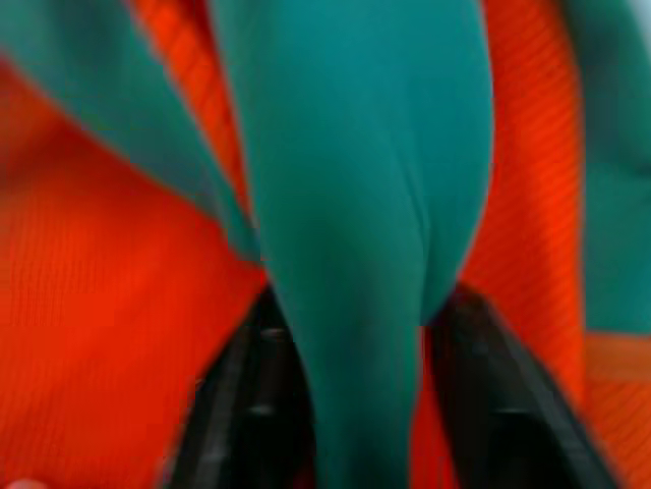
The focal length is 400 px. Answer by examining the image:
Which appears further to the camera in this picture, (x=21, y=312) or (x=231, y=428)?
(x=21, y=312)

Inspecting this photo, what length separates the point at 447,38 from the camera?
6.9 cm

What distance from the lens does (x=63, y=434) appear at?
0.10 metres

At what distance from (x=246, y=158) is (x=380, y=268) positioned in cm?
2.6

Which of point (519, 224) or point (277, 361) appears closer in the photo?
point (277, 361)

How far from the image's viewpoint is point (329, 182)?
58 mm

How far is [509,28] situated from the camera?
0.285 ft

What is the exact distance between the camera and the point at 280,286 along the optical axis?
6.2 centimetres

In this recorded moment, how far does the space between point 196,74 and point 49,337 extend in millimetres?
81

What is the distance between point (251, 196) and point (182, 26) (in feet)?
0.10

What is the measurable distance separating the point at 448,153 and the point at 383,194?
1.9cm

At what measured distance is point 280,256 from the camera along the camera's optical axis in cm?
6.1

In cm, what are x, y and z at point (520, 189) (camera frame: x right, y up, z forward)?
(4.5, 1.2, 9.0)

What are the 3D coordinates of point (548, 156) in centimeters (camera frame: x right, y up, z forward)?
(5.2, 2.0, 9.1)

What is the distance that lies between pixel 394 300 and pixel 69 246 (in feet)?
0.29

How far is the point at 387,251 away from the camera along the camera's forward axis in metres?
0.06

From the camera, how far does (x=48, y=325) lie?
102 mm

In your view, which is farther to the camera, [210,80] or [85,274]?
[85,274]

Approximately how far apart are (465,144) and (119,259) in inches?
3.46

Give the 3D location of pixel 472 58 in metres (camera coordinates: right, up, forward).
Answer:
(0.027, 0.033, 0.071)

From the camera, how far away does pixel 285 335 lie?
0.206 ft
